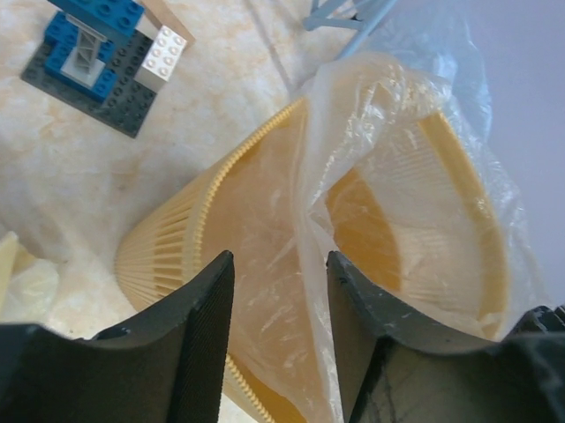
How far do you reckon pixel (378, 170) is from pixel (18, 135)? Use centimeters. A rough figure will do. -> 37 cm.
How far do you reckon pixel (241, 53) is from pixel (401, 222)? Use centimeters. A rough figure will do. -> 36 cm.
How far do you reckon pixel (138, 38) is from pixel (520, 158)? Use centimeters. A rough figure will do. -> 70 cm.
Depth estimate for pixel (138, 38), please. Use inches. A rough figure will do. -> 18 in.
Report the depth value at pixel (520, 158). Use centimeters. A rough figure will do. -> 73 cm.
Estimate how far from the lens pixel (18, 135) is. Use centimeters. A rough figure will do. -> 39 cm.
